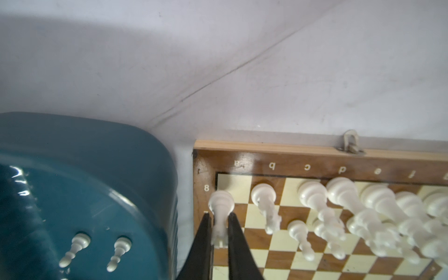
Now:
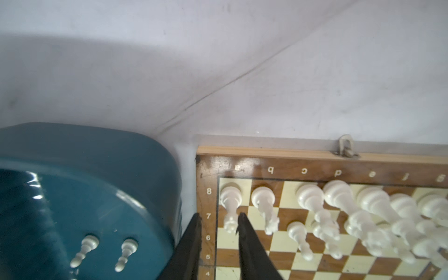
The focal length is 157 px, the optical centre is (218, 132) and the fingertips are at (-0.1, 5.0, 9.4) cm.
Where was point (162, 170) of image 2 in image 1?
[156, 166]
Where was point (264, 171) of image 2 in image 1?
[265, 167]
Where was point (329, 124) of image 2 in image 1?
[333, 118]
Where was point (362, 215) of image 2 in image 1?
[369, 214]
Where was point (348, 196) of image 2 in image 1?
[353, 194]
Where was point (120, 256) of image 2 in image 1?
[113, 255]
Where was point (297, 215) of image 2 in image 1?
[298, 214]
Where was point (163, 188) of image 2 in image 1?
[156, 185]
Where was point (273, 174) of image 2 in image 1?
[274, 170]
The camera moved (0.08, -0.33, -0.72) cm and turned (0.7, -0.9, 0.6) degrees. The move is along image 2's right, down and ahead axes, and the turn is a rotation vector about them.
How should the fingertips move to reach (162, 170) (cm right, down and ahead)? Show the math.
Same point in image 1: (156, 166)
Lens distortion: small
Corrected for the turn = (156, 166) rotated by (-0.7, 0.9, -0.6) degrees = (159, 168)
Shift in x = 159 - 162 = -3 px, too small to triangulate
Depth by eye ≈ 10.2 cm
Right of the camera ≈ -3.7 cm
Down from the camera ≈ 2.3 cm
Offset = (right, down, depth) - fingertips = (-3.7, 2.3, 10.2) - (-0.1, 5.0, 9.4) = (-3.6, -2.7, 0.8) cm
Is that point where the fingertips would close? no
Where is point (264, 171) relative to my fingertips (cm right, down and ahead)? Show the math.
Same point in image 1: (265, 167)
Lens distortion: small
Corrected for the turn = (265, 167) rotated by (-0.7, 0.9, -0.6) degrees = (268, 169)
Shift in x = 268 - 264 = 4 px, too small to triangulate
Depth by eye ≈ 12.0 cm
Right of the camera ≈ 3.5 cm
Down from the camera ≈ 2.8 cm
Offset = (right, down, depth) - fingertips = (3.5, 2.8, 12.0) - (-0.1, 5.0, 9.4) = (3.6, -2.2, 2.6) cm
Is that point where the fingertips would close? no
